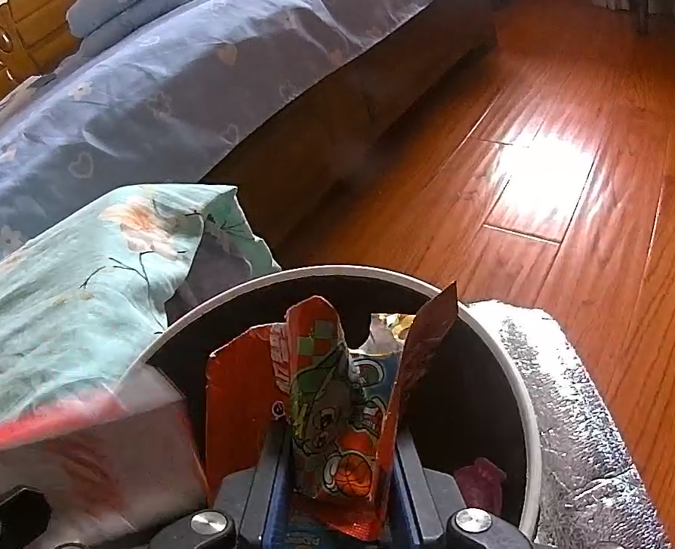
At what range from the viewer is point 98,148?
583 millimetres

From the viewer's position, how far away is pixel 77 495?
116 mm

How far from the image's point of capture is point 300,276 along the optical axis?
0.230 m

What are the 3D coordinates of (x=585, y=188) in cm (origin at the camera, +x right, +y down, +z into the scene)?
(50.9, -18.6, 85.3)

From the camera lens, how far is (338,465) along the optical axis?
9.9 centimetres

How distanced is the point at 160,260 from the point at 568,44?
1604 millimetres

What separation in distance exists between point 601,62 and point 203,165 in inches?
49.95

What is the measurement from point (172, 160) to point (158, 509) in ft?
2.078

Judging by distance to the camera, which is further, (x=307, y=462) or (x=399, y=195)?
(x=399, y=195)

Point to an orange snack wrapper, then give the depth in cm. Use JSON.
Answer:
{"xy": [328, 401], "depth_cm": 10.5}

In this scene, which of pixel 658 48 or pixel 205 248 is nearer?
pixel 205 248

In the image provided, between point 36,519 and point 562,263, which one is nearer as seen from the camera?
point 36,519

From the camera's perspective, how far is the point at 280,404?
0.380ft

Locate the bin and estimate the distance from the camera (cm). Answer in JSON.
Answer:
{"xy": [516, 393], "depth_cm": 15.1}

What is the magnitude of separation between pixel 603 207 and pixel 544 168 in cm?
18.0

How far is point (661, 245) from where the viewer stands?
2.278 ft

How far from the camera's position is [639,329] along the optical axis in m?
0.606

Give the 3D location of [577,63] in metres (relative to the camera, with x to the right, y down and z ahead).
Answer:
(0.756, -0.683, 1.229)

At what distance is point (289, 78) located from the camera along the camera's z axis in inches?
31.59
